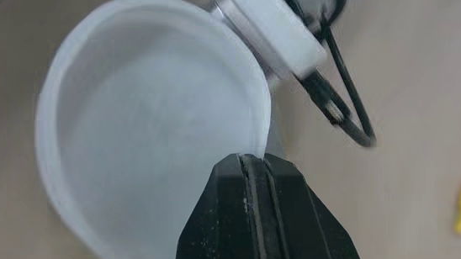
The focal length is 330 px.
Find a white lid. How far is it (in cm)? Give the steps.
Location: (151, 129)
Edges: (70, 228), (218, 21)
Size in pixels = √((218 - 70)² + (228 - 21)²) = 254 px
Physical size ≈ 7.5 cm
Depth = focal length × physical size / size in pixels = 330 × 7.5 / 254 = 9.7 cm
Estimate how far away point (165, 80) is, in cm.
11.0
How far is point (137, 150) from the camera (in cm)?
10.1
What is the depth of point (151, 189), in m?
0.099
